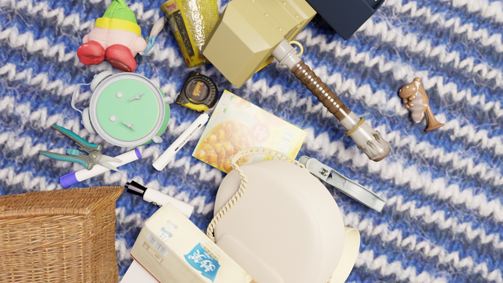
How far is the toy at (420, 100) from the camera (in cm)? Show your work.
Edges: (408, 84), (432, 130)
True size: about 9.5 cm
Size in the image = sqrt((432 - 408)^2 + (130 - 84)^2) = 52 px
Focal length: about 360 px
Depth = focal length * true size / size in the image = 360 * 9.5 / 52 = 65.8 cm
